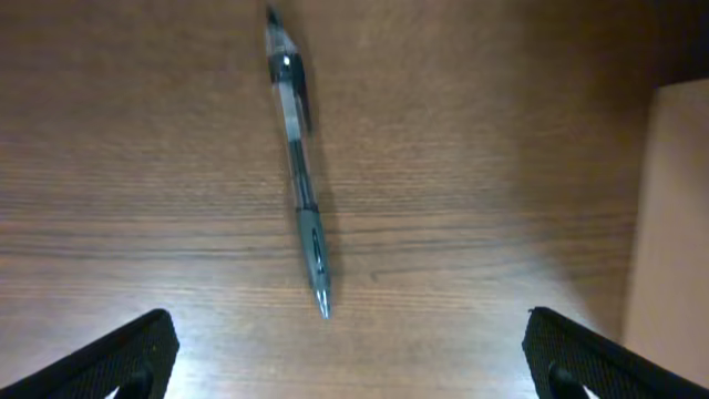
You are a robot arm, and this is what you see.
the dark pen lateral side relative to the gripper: Left.
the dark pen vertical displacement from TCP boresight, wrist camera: 54 millimetres up.
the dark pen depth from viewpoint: 159 millimetres.
